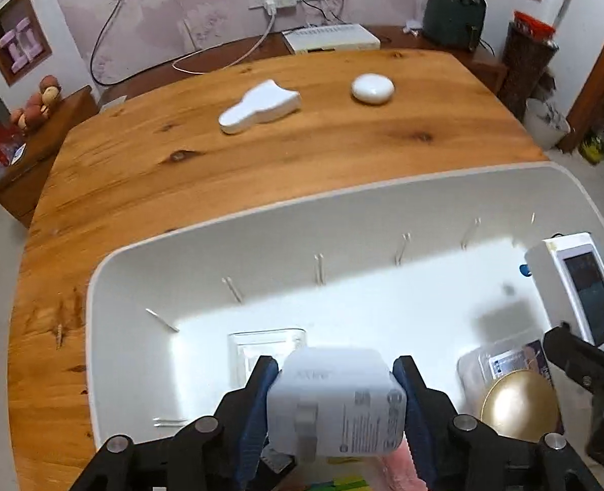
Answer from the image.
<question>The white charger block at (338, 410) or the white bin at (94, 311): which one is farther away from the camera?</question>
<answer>white bin</answer>
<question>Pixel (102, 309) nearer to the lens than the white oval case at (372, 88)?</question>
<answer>Yes</answer>
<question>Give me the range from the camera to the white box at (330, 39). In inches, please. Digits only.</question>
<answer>37.5</answer>
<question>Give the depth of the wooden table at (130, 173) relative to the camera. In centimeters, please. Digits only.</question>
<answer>30.0</answer>
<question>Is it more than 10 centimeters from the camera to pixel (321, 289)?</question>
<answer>Yes</answer>
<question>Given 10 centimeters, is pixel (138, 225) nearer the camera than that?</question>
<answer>No</answer>
